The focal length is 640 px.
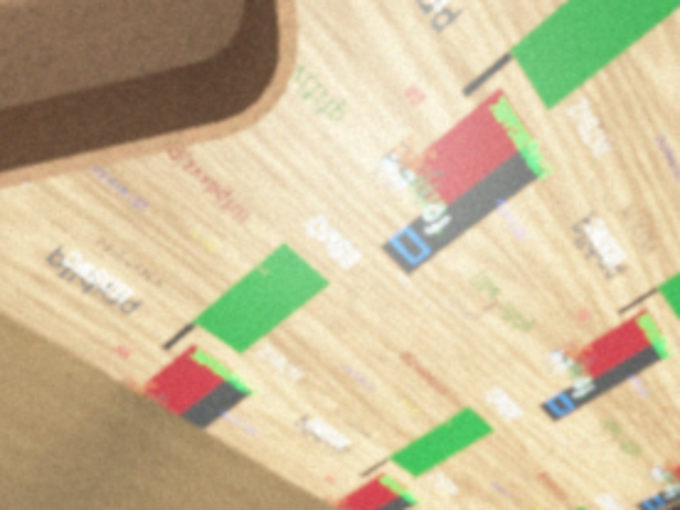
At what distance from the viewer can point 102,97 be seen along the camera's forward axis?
20.9cm

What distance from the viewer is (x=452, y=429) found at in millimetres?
397

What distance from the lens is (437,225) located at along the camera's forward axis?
0.305m

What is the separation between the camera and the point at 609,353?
0.394 metres

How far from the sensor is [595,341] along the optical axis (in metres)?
0.384

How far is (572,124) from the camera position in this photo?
296mm
